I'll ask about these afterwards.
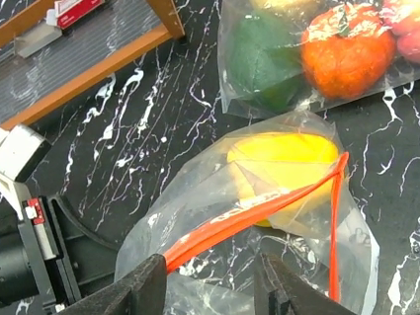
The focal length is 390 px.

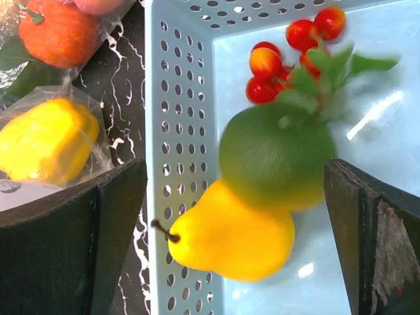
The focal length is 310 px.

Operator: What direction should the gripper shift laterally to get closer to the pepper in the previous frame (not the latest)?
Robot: Right.
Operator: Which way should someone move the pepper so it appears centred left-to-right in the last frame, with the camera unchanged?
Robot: Right.
